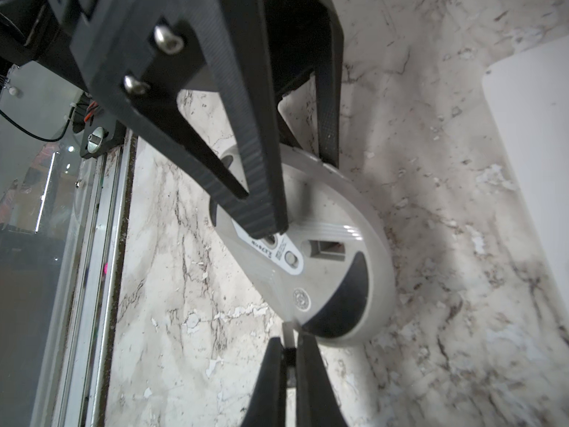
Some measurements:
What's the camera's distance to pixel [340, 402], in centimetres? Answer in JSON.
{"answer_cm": 11.6}

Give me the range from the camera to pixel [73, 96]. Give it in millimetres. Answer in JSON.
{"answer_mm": 367}

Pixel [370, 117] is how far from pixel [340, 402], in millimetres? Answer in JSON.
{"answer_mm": 139}

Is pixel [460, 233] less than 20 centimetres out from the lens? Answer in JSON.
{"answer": true}

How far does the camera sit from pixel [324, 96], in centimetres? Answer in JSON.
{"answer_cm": 11.1}

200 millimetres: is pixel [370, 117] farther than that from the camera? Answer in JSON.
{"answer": false}

